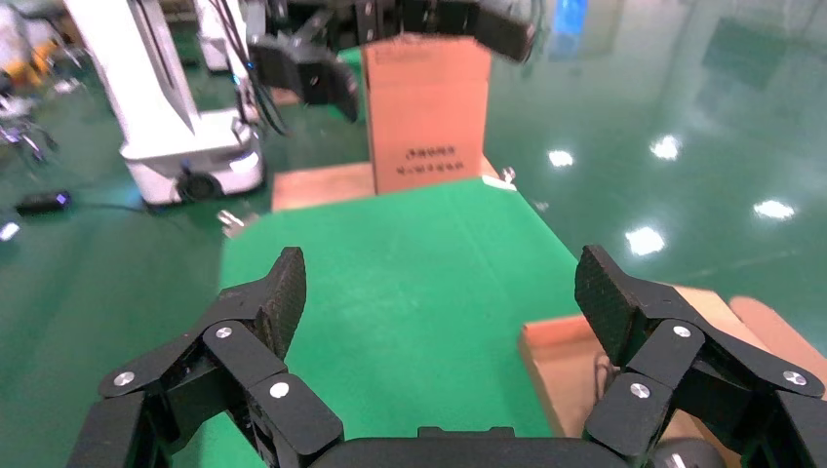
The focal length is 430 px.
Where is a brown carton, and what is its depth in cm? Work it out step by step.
Pixel: (426, 115)
Endpoints: (370, 117), (486, 106)
Size in pixels = √((486 - 370)² + (117 - 106)²) = 117 px
True size ≈ 39.5 cm
Distance from the camera = focal length × true size / size in pixels = 430 × 39.5 / 117 = 145.2 cm
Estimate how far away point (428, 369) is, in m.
0.554
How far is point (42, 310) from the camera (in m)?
1.585
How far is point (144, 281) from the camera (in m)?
1.701
